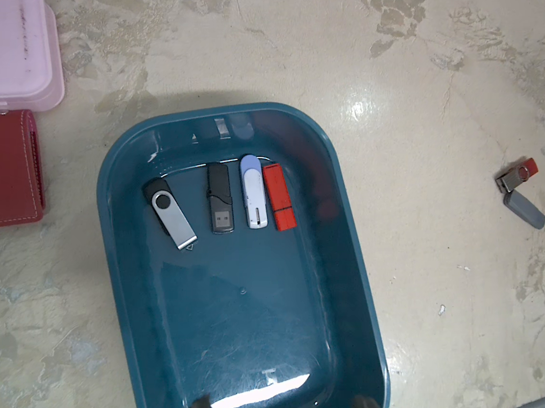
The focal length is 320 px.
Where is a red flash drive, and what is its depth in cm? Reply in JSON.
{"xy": [273, 176], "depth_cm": 28.1}
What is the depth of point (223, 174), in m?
0.270
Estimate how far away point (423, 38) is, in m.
0.354
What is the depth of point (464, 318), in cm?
33.0
